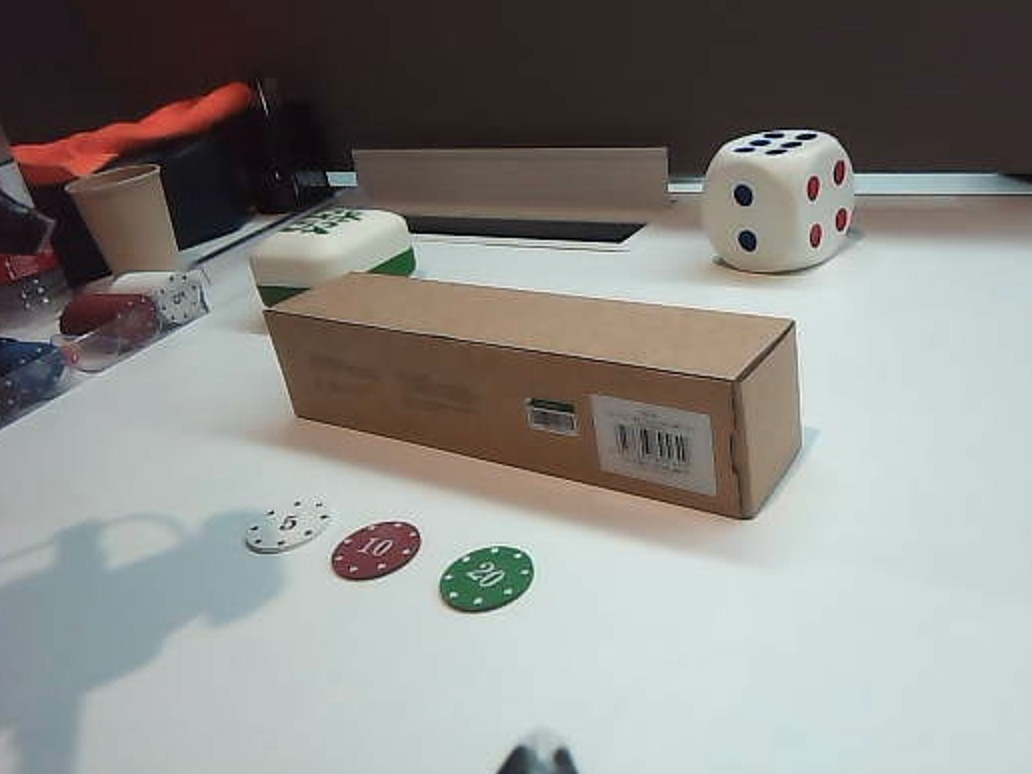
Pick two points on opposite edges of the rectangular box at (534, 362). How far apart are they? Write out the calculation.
True size ≈ 8.9 cm
Edges: (523, 466), (542, 293)
Size in the image = √((542 − 523)² + (466 − 293)²) = 174 px
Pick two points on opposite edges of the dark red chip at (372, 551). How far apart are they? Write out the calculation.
True size ≈ 3.9 cm
Edges: (334, 571), (416, 530)
Size in the image = √((416 − 334)² + (571 − 530)²) = 92 px
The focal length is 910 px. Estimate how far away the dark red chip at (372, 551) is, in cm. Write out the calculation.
Depth = focal length × true size ÷ size in the image = 910 × 3.9 ÷ 92 = 38.6 cm
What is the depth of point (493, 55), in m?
0.86
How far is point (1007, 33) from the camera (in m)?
0.65
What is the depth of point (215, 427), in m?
0.54
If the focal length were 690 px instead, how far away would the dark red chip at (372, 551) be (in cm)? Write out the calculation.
Depth = focal length × true size ÷ size in the image = 690 × 3.9 ÷ 92 = 29.2 cm
